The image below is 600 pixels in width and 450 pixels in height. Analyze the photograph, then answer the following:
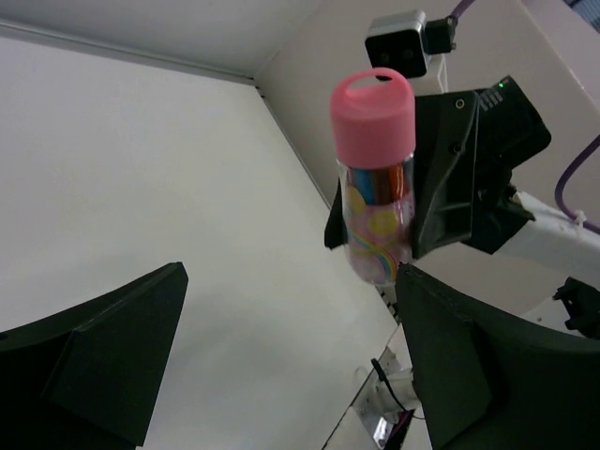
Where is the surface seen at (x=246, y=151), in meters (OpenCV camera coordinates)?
(-0.119, -0.154, 0.763)

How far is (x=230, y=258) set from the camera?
580 mm

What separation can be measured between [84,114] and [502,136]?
522mm

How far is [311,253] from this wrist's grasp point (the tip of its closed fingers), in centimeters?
60.7

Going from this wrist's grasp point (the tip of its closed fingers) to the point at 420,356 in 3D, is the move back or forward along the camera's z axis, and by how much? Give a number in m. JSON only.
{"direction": "back", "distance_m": 0.032}

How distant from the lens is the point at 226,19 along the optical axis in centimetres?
75.8

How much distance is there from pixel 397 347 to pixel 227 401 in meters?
0.471

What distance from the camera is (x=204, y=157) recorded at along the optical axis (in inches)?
25.74

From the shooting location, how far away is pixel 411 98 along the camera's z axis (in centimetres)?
17.1

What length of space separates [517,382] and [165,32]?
2.646 ft

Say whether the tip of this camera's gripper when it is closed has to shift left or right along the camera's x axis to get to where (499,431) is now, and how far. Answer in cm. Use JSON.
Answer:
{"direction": "right", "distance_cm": 4.6}

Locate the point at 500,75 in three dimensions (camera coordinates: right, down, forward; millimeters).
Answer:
(400, -305, 741)

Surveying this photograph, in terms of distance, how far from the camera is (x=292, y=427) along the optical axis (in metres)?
0.505

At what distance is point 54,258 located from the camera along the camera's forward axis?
38.9 centimetres

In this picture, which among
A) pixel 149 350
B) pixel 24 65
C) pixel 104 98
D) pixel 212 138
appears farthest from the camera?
pixel 212 138

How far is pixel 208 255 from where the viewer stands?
549mm

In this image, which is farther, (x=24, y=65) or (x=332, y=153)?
(x=332, y=153)

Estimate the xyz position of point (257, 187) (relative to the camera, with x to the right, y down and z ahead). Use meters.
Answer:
(-0.091, -0.074, 0.727)

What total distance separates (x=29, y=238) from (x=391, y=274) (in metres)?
0.374

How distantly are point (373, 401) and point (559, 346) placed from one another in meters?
0.665

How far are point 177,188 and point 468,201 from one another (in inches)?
17.39

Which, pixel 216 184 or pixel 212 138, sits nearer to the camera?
pixel 216 184

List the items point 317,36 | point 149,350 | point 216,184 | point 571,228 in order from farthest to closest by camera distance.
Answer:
1. point 317,36
2. point 216,184
3. point 571,228
4. point 149,350

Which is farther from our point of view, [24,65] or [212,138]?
[212,138]

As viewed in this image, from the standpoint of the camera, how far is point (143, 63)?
66.9 cm

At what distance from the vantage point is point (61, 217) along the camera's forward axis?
0.415m

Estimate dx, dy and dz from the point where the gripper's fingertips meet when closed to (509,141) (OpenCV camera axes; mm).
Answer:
(175, -88, 149)
